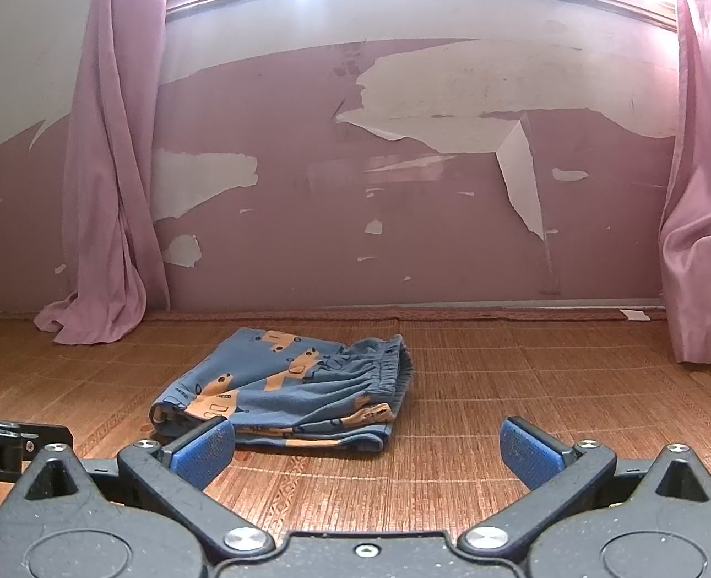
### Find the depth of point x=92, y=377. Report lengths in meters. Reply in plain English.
I'd estimate 0.491 meters.

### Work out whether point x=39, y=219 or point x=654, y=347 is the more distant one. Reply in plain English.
Point x=39, y=219 is further away.

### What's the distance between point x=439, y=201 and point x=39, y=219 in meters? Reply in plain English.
The distance is about 0.911 meters.

